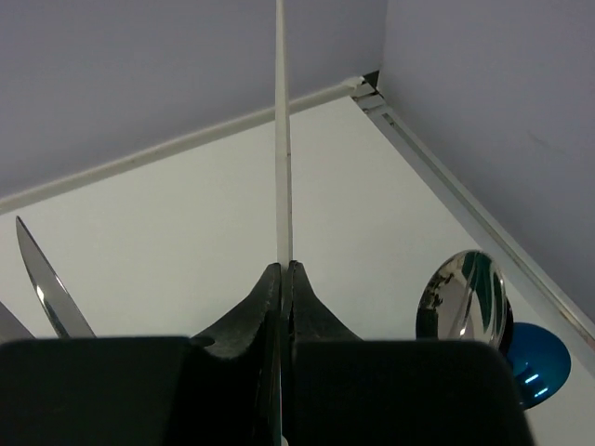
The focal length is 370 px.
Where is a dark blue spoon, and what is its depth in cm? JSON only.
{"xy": [537, 357], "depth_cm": 15.8}
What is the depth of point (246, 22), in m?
0.408
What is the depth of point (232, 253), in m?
0.364
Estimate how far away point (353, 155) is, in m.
0.432
